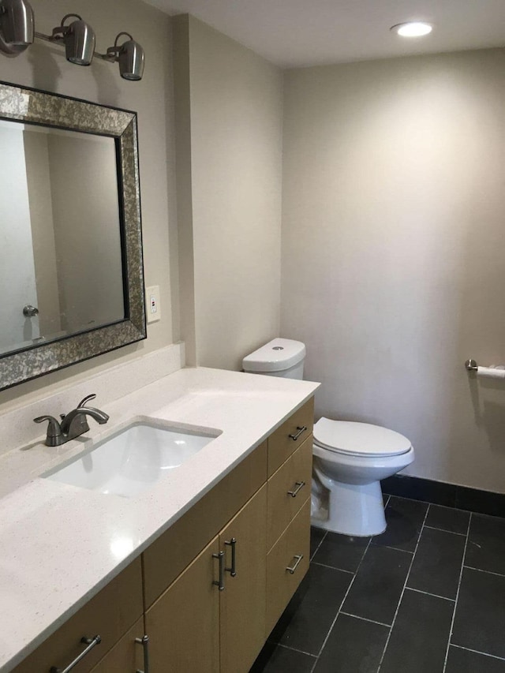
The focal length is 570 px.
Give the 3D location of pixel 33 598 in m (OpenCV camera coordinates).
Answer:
(-0.37, 0.44, 0.97)

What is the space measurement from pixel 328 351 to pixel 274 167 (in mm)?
976

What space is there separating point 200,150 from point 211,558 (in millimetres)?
1453

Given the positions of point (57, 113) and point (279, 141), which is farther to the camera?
point (279, 141)

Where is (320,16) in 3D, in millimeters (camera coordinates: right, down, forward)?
(239, -1117, 1999)

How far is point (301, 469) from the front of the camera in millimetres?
2062

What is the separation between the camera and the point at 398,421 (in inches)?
115

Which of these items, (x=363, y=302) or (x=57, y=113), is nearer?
(x=57, y=113)

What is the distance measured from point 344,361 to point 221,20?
168 cm

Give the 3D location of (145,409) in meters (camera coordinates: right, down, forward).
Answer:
(-0.34, 0.23, 1.83)

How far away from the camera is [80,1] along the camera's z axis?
1628 millimetres

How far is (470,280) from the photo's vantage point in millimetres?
2648

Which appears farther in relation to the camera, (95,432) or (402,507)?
(402,507)

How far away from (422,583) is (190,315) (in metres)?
1.44

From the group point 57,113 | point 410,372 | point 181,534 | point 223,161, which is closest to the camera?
point 181,534

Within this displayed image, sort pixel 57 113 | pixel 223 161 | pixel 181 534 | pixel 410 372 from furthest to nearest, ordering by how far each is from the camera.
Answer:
pixel 410 372 → pixel 223 161 → pixel 57 113 → pixel 181 534

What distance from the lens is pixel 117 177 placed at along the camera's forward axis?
1827 millimetres

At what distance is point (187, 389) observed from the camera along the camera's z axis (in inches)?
79.7

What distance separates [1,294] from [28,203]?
0.26 m

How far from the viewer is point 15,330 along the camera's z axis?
4.94ft

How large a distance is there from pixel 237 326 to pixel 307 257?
2.03 ft

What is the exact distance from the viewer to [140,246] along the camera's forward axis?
1.95 meters

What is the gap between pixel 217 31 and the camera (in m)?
2.18
